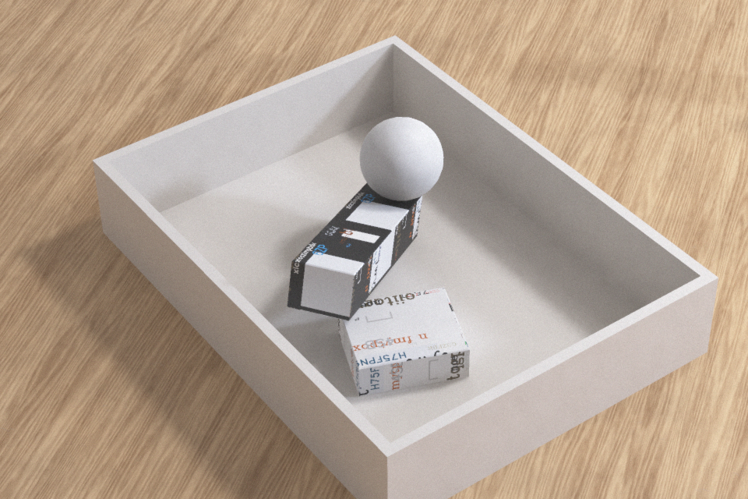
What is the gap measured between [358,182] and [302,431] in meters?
0.303

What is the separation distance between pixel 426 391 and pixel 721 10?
59.7 centimetres

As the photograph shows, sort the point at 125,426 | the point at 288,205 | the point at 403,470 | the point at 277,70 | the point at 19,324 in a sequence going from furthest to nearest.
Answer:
the point at 277,70 → the point at 288,205 → the point at 19,324 → the point at 125,426 → the point at 403,470

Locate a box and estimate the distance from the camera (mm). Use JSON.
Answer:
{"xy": [352, 254], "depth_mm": 1296}

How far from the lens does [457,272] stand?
4.614ft

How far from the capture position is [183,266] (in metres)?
1.331

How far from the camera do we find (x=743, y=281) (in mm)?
1398

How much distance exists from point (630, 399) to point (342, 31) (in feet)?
1.779

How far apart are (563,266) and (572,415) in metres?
0.177

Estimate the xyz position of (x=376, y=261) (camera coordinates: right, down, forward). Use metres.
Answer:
(0.002, 0.009, 1.321)

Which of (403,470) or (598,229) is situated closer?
(403,470)

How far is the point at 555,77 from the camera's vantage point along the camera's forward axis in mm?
1617

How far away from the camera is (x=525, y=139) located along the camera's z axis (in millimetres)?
1420

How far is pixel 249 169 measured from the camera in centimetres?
150.6

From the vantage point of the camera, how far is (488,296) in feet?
4.540

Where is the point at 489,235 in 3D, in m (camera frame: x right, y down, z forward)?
(0.095, -0.011, 1.441)

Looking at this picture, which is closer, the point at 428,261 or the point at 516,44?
the point at 428,261

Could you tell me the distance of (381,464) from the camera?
1170mm
